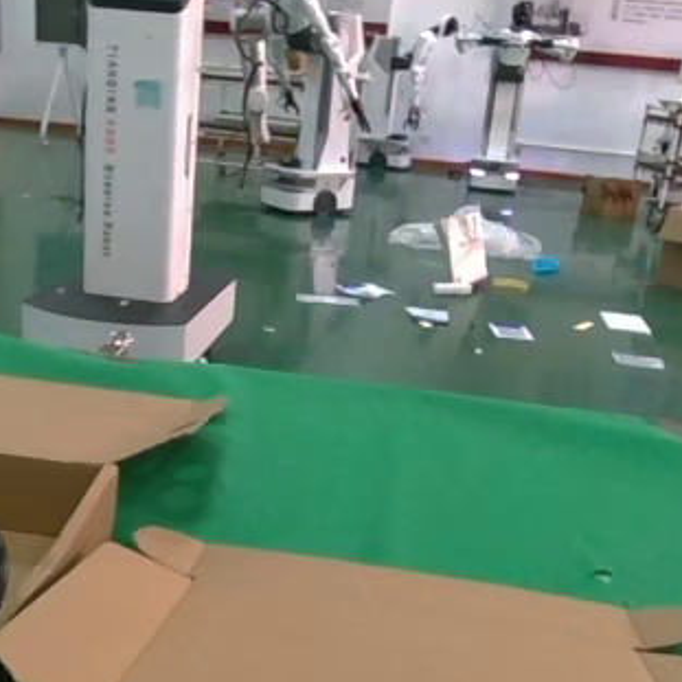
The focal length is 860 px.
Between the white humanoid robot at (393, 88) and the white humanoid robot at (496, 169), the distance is 103.7 centimeters.
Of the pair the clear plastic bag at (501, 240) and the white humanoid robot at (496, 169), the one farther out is the white humanoid robot.
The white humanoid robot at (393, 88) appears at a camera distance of 680.2 centimeters.
